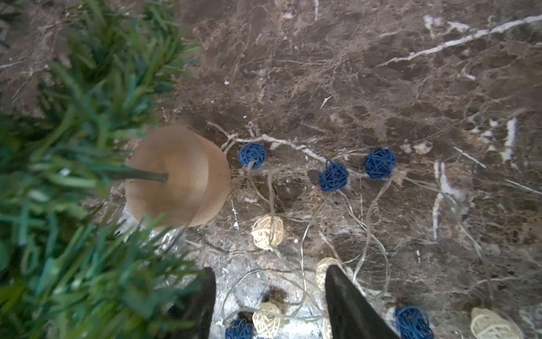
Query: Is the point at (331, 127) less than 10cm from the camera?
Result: no
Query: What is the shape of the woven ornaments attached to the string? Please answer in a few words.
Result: Round, like small balls.
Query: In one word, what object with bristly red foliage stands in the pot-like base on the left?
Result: Green
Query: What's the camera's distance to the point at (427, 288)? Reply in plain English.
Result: Roughly 17.6cm.
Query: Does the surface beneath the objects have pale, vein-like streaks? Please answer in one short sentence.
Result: Yes, the surface has pale, vein-like streaks.
